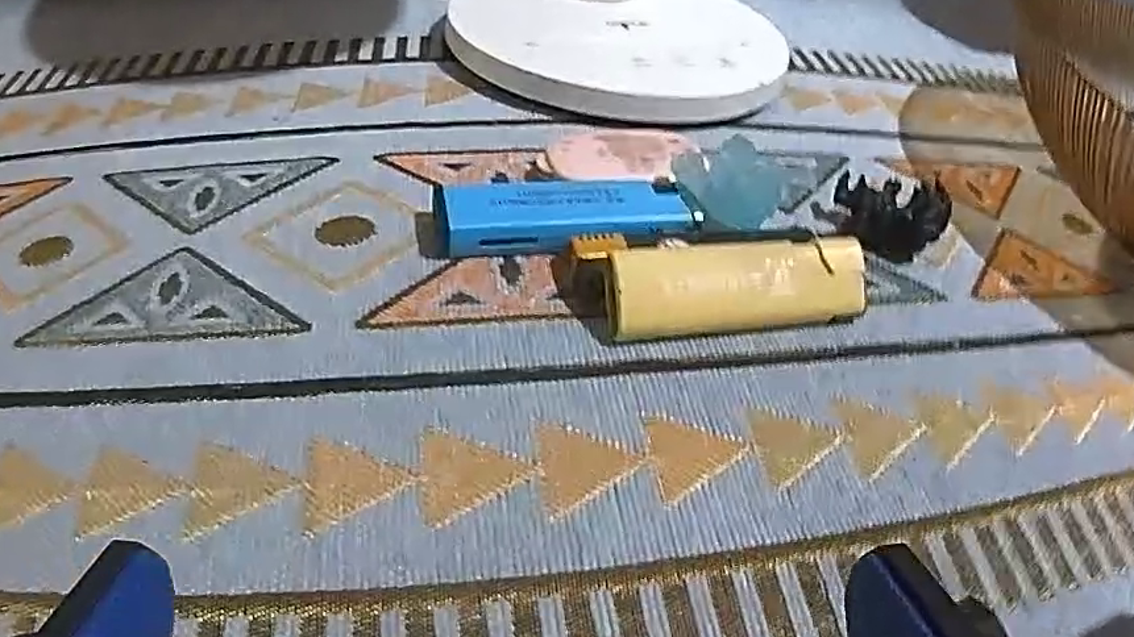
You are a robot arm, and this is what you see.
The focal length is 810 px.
To fit around the yellow tube, the fingers should spread 1.0 inches.
In this image, the depth of the yellow tube is roughly 8.3 inches.
